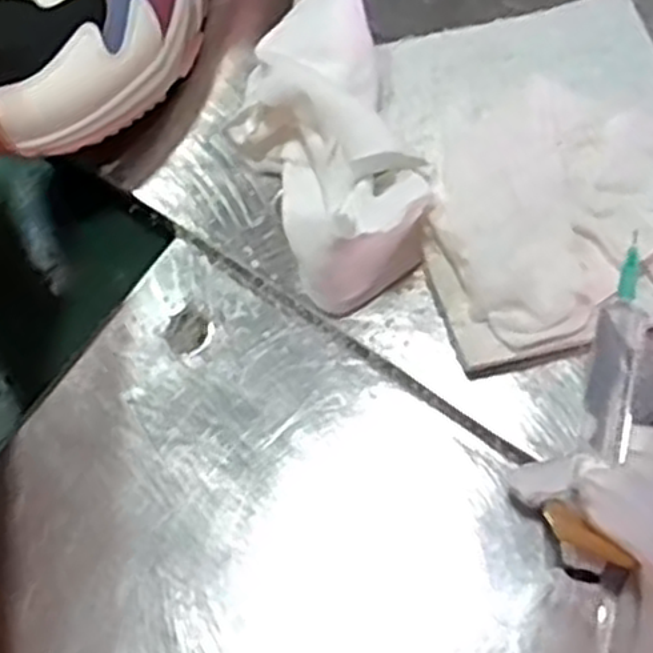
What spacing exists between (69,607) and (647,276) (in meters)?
0.254

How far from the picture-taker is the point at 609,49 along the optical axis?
1.296 feet

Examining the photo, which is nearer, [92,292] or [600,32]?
[600,32]

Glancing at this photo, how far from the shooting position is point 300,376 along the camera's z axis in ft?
1.254

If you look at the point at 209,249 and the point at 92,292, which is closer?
the point at 209,249

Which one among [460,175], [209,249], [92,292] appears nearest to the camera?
[460,175]

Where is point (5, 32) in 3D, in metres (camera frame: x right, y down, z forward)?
(-0.142, -0.130, 0.383)

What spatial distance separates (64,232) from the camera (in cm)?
46.8

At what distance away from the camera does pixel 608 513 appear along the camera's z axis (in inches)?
11.69

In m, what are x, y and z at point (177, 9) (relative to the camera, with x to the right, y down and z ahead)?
(-0.073, -0.154, 0.421)

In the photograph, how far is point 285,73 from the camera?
1.213 ft

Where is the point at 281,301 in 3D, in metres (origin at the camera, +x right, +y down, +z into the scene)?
(-0.019, -0.013, 0.394)

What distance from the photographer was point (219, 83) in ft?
1.440

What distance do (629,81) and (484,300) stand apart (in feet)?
0.404

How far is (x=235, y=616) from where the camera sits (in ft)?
1.176

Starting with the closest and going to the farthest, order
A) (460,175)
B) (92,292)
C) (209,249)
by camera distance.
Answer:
(460,175) < (209,249) < (92,292)

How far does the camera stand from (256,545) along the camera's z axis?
36.4 cm

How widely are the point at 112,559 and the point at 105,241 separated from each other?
16.3 cm

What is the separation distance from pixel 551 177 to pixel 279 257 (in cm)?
12.2

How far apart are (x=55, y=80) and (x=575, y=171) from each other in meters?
0.228

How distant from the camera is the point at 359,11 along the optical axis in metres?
0.396

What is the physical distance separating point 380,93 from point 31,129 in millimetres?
155
